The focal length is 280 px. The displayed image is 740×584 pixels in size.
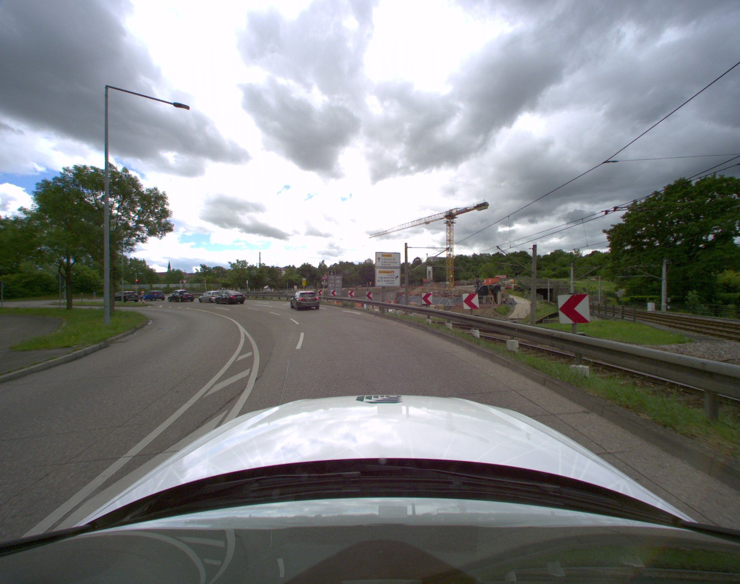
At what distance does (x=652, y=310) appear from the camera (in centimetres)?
3519

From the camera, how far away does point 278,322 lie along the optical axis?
14463 mm

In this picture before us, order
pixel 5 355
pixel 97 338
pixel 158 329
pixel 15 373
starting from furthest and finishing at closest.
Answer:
pixel 158 329
pixel 97 338
pixel 5 355
pixel 15 373

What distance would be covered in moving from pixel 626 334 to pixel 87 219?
29.9 metres

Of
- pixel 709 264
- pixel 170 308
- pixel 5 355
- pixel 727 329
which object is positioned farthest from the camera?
pixel 709 264

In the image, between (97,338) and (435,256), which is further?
(435,256)

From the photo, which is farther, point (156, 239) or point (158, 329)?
point (156, 239)

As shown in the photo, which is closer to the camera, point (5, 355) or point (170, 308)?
point (5, 355)

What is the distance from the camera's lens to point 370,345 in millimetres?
7732

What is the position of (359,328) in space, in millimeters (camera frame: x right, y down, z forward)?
(-635, 1512, 11105)

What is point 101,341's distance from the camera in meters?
9.16

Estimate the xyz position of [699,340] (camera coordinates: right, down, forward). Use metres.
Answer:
(14.87, 2.26, 12.72)

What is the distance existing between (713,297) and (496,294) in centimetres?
3366

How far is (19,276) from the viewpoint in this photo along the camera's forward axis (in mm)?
49972

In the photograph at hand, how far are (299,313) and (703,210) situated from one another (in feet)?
183

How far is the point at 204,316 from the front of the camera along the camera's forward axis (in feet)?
64.6

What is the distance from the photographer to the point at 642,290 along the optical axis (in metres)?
67.7

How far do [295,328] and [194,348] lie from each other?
12.9 ft

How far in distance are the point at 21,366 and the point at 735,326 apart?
3332cm

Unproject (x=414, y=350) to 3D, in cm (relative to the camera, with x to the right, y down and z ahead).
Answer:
(97, 147, 680)

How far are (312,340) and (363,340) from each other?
1621mm

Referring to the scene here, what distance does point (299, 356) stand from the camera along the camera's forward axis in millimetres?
6708

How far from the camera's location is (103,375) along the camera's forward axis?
5.50 metres
